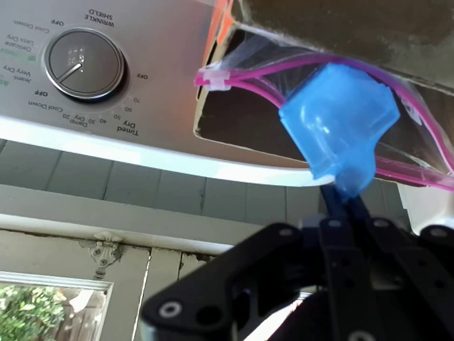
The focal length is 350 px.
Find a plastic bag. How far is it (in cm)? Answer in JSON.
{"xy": [266, 67], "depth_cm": 19.5}
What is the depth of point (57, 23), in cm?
33.8
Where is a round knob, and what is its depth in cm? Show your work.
Location: (83, 57)
Edges: (79, 28), (90, 100)
Apparent size = √((90 − 79)² + (100 − 28)²) = 73 px
Physical size ≈ 6.8 cm
Distance from the camera = focal length × physical size / apparent size = 350 × 6.8 / 73 = 32.6 cm
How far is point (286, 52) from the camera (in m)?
0.202
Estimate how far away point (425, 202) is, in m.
0.495
